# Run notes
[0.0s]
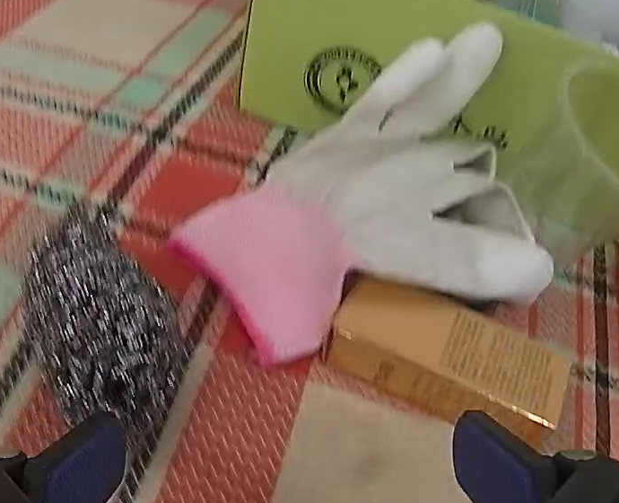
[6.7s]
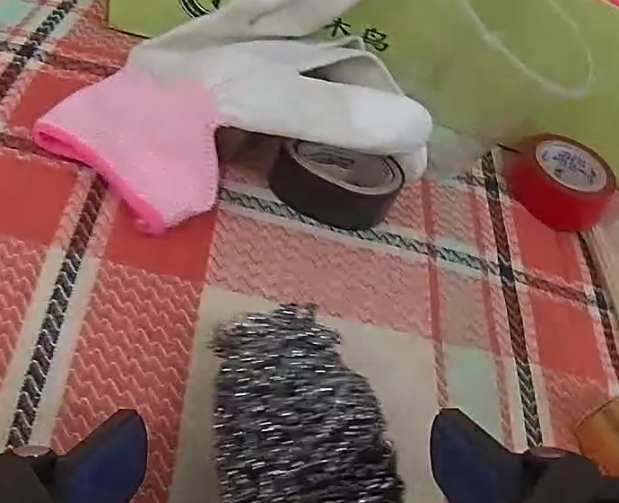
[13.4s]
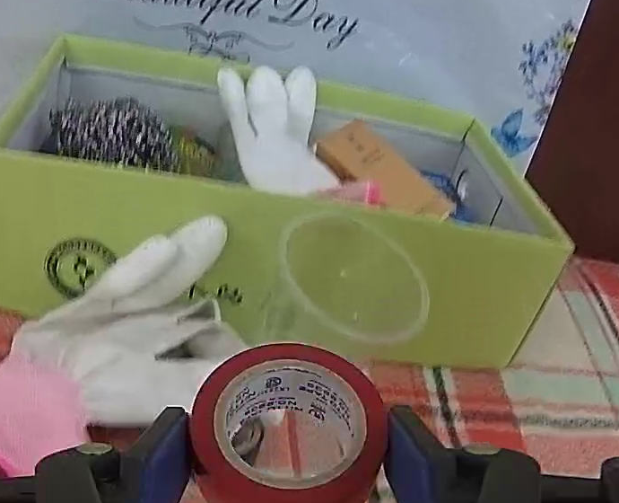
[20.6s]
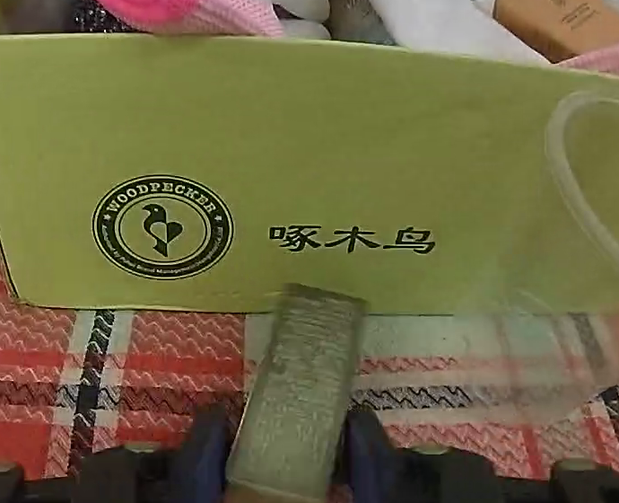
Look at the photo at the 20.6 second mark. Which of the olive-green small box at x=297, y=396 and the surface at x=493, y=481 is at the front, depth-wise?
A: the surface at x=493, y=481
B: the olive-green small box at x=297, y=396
A
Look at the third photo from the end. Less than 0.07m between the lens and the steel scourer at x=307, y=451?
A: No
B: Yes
A
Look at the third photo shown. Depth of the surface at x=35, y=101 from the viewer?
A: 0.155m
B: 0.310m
B
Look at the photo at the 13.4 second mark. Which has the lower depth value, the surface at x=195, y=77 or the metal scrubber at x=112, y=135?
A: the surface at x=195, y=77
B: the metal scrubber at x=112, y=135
B
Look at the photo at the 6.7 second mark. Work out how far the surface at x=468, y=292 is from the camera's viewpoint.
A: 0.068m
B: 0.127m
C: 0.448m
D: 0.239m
D
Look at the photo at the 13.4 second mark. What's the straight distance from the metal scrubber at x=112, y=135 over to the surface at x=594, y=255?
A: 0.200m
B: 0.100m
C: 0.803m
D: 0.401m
D
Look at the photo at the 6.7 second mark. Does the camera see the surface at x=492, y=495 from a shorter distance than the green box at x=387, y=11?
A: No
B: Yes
B
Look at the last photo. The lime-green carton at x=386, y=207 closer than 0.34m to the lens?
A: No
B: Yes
B
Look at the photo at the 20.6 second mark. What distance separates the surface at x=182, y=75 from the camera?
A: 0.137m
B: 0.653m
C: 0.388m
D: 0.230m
A
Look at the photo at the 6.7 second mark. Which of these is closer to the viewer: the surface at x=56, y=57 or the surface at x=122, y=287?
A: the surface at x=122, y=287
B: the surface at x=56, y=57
A
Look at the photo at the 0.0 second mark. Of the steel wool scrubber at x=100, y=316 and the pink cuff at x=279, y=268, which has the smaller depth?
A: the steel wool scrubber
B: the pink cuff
A
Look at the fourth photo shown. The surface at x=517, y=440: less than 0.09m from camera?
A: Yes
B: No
B
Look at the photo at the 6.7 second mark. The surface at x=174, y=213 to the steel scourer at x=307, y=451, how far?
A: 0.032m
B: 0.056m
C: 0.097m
C
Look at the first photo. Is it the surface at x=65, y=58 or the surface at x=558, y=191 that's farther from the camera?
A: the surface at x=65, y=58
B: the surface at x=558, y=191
A
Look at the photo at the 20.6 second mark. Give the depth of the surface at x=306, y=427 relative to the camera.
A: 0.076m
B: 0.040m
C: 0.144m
C
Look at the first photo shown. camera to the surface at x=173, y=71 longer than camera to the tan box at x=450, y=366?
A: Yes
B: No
A
